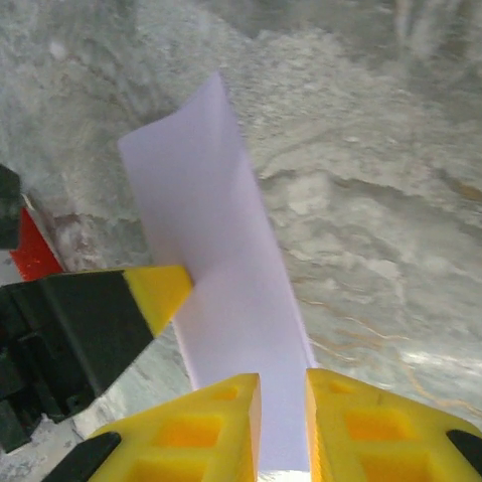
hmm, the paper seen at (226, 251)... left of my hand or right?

Left

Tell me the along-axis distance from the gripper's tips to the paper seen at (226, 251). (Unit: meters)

Roughly 0.117 meters

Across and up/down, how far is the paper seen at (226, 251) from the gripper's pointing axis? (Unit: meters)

Left 0.028 meters and down 0.022 meters

